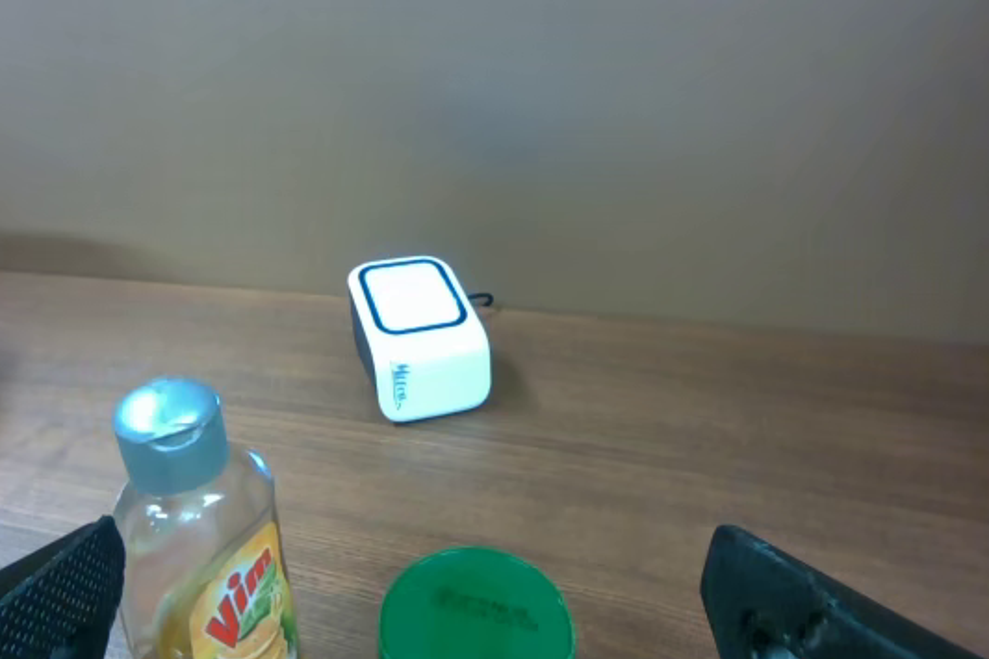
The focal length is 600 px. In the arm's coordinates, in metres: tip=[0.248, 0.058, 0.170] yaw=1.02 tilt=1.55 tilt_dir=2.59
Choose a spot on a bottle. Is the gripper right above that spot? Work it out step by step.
Bottle: pixel (206, 611)
Going straight down, the gripper lands: below the picture
Offset right in the picture ~ -0.069 m
Offset up in the picture ~ 0.063 m
Picture right, in the arm's axes = (cos(yaw), sin(yaw)) = (cos(1.02), sin(1.02)) = (0.523, 0.852)
Picture up, in the arm's axes = (-sin(yaw), cos(yaw)) = (-0.852, 0.523)
Move = offset right * picture right + offset up * picture up = -0.069 * (0.523, 0.852) + 0.063 * (-0.852, 0.523) = (-0.090, -0.026) m
Goal = tip + move = (0.248, 0.058) + (-0.090, -0.026) = (0.158, 0.032) m
Length of the move = sqrt((-0.090)**2 + (-0.026)**2) = 0.094 m
Lined up (within 0.02 m)? 0.094 >= 0.02, so no
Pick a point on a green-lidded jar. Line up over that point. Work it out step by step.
Green-lidded jar: pixel (475, 611)
Going straight down, the gripper lands: below the picture
Offset right in the picture ~ 0.019 m
Offset up in the picture ~ 0.073 m
Picture right, in the arm's axes = (cos(yaw), sin(yaw)) = (cos(1.02), sin(1.02)) = (0.523, 0.852)
Picture up, in the arm's axes = (-sin(yaw), cos(yaw)) = (-0.852, 0.523)
Move = offset right * picture right + offset up * picture up = 0.019 * (0.523, 0.852) + 0.073 * (-0.852, 0.523) = (-0.052, 0.054) m
Goal = tip + move = (0.248, 0.058) + (-0.052, 0.054) = (0.196, 0.112) m
Length of the move = sqrt((-0.052)**2 + 0.054**2) = 0.075 m
Lined up already (within 0.02 m)? 0.075 >= 0.02, so no
